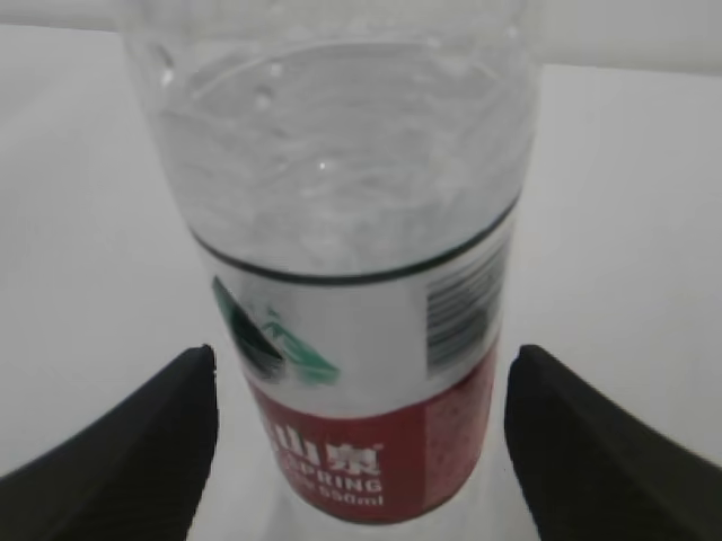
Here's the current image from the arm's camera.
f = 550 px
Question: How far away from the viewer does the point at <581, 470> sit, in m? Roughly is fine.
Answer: 0.08 m

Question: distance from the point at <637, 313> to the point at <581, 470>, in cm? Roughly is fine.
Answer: 16 cm

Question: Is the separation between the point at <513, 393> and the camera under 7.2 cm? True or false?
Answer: False

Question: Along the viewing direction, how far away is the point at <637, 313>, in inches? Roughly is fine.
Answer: 9 in

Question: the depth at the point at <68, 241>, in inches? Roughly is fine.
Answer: 11 in

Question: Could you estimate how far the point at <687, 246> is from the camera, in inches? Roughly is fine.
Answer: 10 in

